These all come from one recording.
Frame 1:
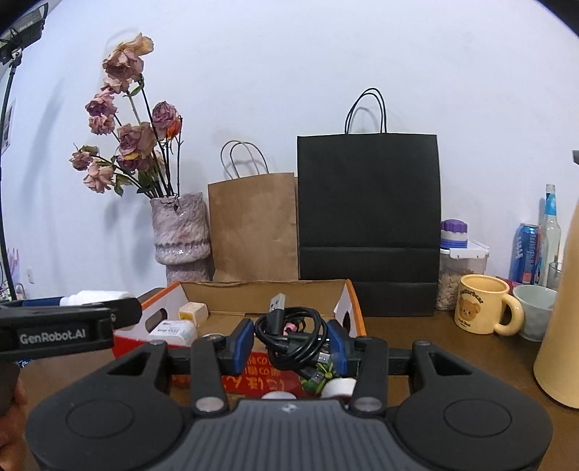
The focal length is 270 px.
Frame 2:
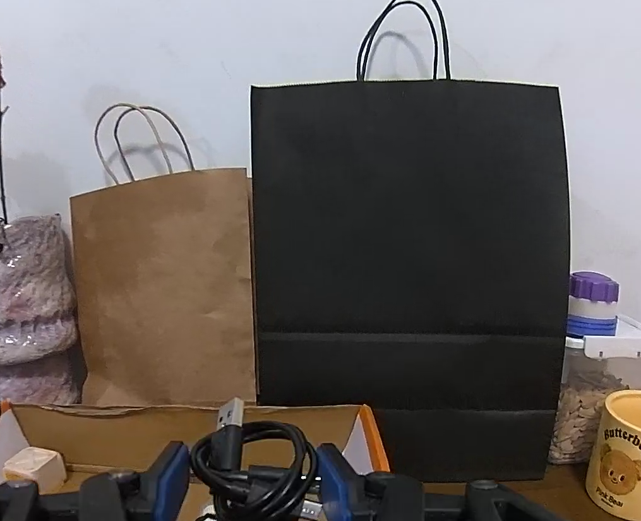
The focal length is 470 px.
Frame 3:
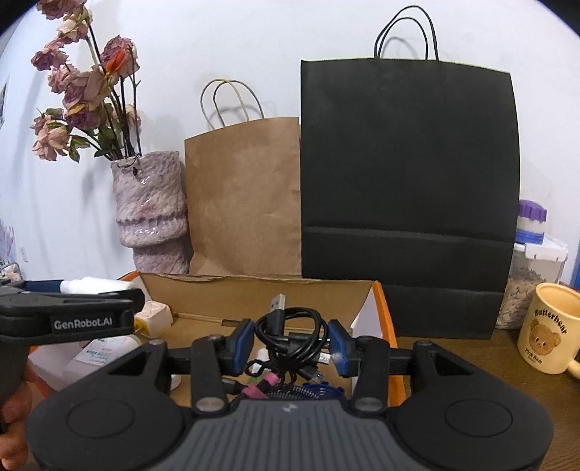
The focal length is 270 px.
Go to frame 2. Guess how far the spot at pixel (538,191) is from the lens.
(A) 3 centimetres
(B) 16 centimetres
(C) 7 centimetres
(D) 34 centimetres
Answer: D
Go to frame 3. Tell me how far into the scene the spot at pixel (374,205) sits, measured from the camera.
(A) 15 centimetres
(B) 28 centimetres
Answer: B
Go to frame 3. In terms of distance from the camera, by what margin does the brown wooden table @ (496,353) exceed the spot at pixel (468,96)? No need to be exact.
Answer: 4 centimetres.
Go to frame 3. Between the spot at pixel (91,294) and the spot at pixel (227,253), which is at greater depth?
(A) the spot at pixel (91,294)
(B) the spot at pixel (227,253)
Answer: B
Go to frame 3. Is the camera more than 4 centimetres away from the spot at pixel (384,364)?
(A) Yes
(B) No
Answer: A
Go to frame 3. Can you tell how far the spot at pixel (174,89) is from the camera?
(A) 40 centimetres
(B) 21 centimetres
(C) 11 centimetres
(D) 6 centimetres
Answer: A
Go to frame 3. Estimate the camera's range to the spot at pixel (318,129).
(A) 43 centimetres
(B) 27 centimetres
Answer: B
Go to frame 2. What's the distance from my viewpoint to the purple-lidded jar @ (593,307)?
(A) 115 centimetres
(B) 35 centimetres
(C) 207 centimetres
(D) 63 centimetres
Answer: B
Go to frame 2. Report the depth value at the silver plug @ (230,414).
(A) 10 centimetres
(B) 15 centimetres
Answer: B
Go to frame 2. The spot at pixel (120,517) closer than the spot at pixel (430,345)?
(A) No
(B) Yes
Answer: B
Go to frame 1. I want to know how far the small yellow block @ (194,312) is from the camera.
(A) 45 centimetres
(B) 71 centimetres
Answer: A
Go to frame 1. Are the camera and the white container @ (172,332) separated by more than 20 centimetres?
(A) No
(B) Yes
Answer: B
